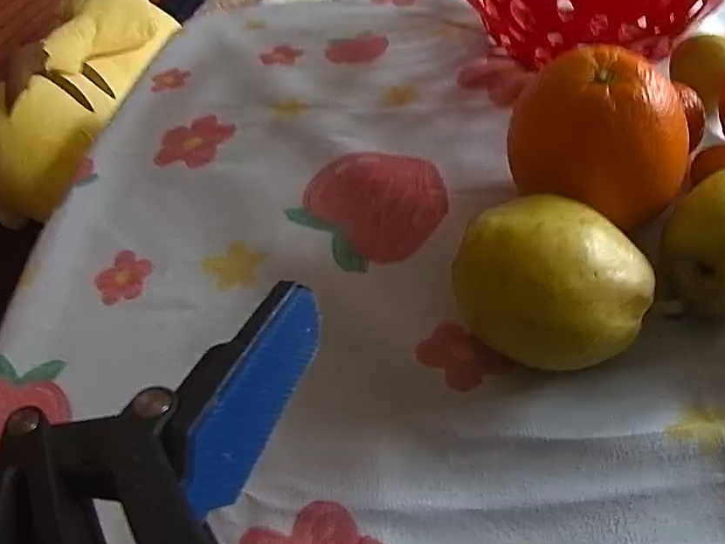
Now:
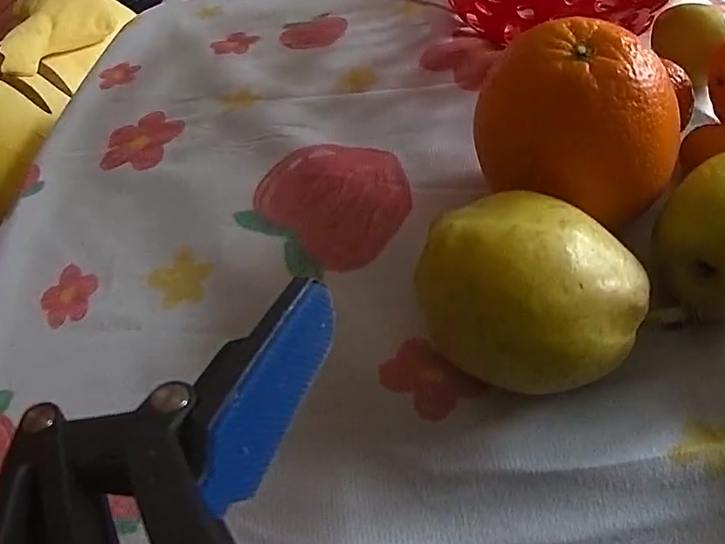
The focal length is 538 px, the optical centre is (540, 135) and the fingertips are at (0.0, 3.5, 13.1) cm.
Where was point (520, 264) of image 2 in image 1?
[545, 254]
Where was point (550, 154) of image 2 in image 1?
[573, 165]
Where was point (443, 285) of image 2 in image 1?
[477, 274]
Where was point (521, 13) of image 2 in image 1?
[552, 39]
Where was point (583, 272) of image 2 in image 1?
[597, 263]
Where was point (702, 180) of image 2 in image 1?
[705, 192]
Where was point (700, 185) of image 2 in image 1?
[704, 196]
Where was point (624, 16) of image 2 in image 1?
[647, 43]
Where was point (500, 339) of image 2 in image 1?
[524, 318]
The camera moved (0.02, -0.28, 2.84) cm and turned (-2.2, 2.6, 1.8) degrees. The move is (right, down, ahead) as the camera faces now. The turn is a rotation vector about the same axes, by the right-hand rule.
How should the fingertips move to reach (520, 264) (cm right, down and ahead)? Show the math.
In image 1: (545, 254)
Lens distortion: small
With the camera's turn undone = (545, 254) rotated by (2.2, -2.6, -1.8) degrees = (524, 233)
Disparity in y = 233 - 264 = -31 px
Pixels from centre = 233 - 135 = 98 px
Depth = (focal length * move down - pixels from centre * move ahead) / disparity = (538 * (-0.28) - 98 * 2.84) / (-31) = (-150.64 - 278.32) / (-31) = -428.96 / (-31) = 13.8 cm
Right of the camera = (x - centre x) * depth / focal length = (520 - 540) * 13.8 / 538 = -0.5 cm
Down from the camera = (y - centre y) * depth / focal length = (264 - 135) * 13.8 / 538 = 3.3 cm
Offset = (right, down, depth) - fingertips = (-0.5, 3.3, 13.8) - (0.0, 3.5, 13.1) = (-0.5, -0.2, 0.7) cm
Between the fingers? maybe
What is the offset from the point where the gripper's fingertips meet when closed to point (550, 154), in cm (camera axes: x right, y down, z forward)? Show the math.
In image 1: (573, 165)
Lens distortion: small
With the camera's turn undone = (573, 165) rotated by (2.2, -2.6, -1.8) degrees = (549, 144)
Disparity in y = 144 - 154 = -10 px
Pixels from centre = 144 - 135 = 9 px
Depth = (focal length * move down - pixels from centre * move ahead) / disparity = (538 * (-0.28) - 9 * 2.84) / (-10) = (-150.64 - 25.56) / (-10) = -176.2 / (-10) = 17.6 cm
Right of the camera = (x - centre x) * depth / focal length = (550 - 540) * 17.6 / 538 = 0.3 cm
Down from the camera = (y - centre y) * depth / focal length = (154 - 135) * 17.6 / 538 = 0.6 cm
Offset = (right, down, depth) - fingertips = (0.3, 0.6, 17.6) - (0.0, 3.5, 13.1) = (0.3, -2.9, 4.5) cm
Between the fingers? no
